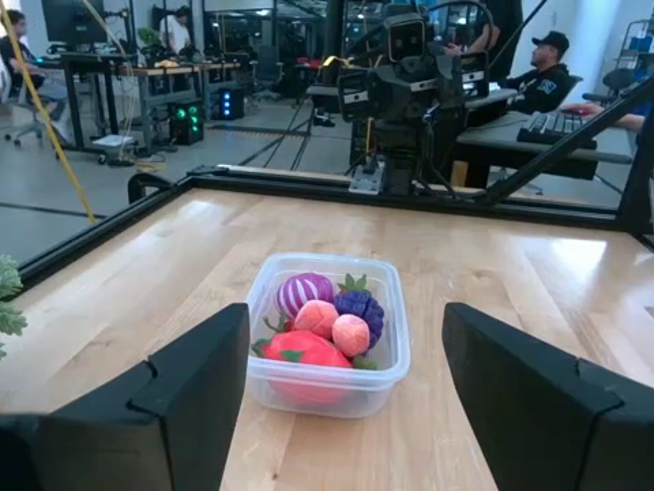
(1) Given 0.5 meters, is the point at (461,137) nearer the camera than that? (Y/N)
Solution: N
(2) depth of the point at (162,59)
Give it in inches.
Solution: Somewhere near 157.0 inches.
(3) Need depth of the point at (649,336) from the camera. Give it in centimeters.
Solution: Roughly 42.2 centimeters.
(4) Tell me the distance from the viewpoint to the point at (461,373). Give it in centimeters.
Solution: Close to 9.7 centimeters.
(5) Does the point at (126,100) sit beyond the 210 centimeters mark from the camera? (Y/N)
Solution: Y
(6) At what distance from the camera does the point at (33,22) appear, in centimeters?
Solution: I'd say 376.6 centimeters.
